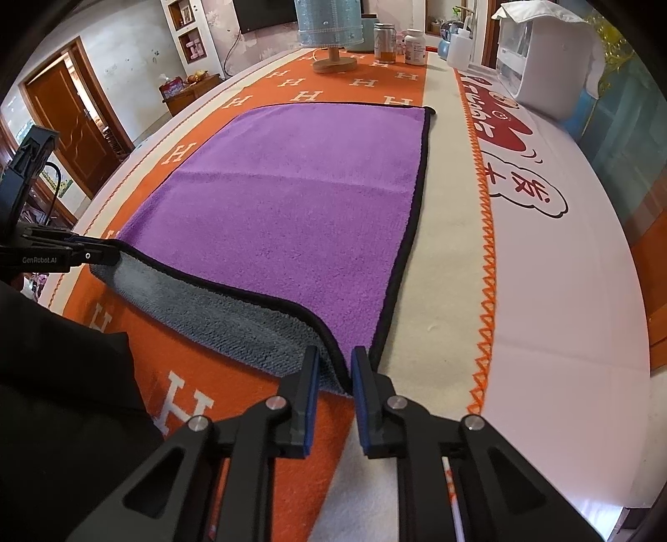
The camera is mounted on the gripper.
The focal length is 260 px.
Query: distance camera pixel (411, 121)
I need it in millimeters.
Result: 256 millimeters
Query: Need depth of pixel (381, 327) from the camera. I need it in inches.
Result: 5.8 inches
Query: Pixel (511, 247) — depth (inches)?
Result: 6.7 inches
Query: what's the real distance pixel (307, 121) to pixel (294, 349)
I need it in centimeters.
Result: 28.1 centimeters
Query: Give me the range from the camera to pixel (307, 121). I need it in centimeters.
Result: 27.2 centimeters
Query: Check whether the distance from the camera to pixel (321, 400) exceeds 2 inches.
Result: yes
